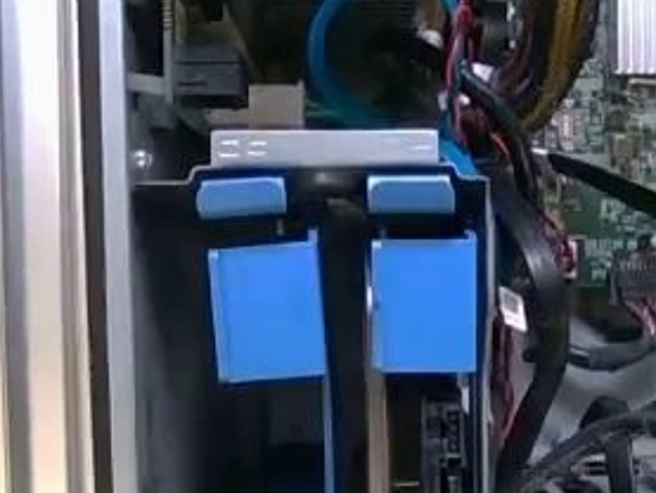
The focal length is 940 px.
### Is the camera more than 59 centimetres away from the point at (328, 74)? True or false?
False.

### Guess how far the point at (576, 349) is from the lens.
30.9 centimetres.

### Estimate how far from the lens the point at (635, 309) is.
30.9 centimetres.

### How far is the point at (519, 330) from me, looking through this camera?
27.1 centimetres.

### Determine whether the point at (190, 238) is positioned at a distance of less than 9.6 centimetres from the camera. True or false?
False.

